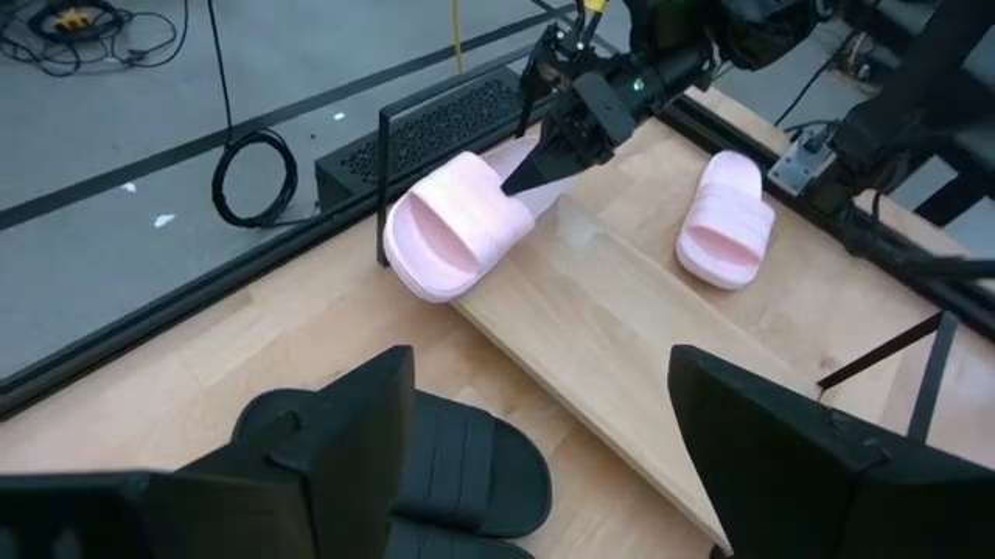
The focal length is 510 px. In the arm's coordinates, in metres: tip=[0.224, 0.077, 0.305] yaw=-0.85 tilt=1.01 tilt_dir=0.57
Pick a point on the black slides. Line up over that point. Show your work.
Black slides: pixel (451, 474)
Where the gripper would land: below the image
Error right in the image: about 0.014 m
Error up in the image: about 0.054 m
Image right, in the arm's axes = (cos(yaw), sin(yaw)) = (cos(-0.85), sin(-0.85)) = (0.660, -0.751)
Image up, in the arm's axes = (-sin(yaw), cos(yaw)) = (0.751, 0.660)
Move = error right * image right + error up * image up = 0.014 * (0.660, -0.751) + 0.054 * (0.751, 0.660) = (0.050, 0.025) m
Target = tip + move = (0.224, 0.077) + (0.050, 0.025) = (0.274, 0.102) m
Length of the move = sqrt(0.050^2 + 0.025^2) = 0.056 m
Lined up before moving (within 0.02 m)? 0.056 >= 0.02, so no
